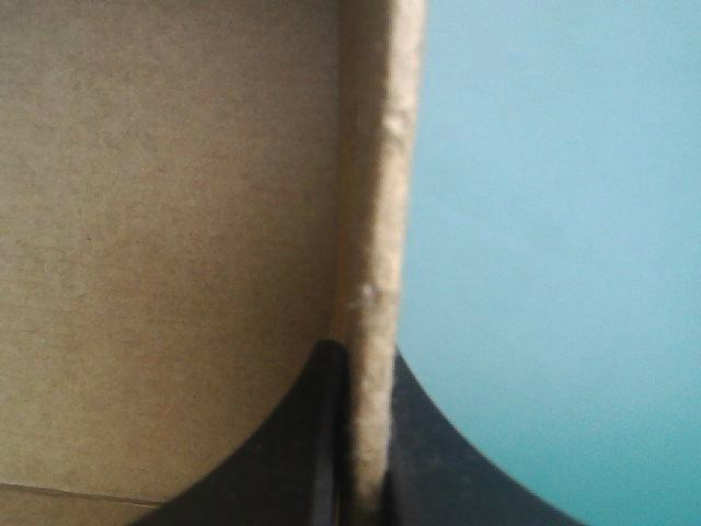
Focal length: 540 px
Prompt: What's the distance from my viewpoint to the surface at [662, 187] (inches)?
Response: ~10.6 in

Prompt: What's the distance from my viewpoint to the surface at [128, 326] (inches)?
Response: ~6.9 in

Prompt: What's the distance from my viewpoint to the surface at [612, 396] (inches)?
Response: ~10.6 in

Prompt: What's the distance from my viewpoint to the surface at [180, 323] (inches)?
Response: ~6.9 in

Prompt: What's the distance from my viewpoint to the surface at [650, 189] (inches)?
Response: ~10.6 in

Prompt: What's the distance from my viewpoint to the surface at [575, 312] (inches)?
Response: ~10.4 in

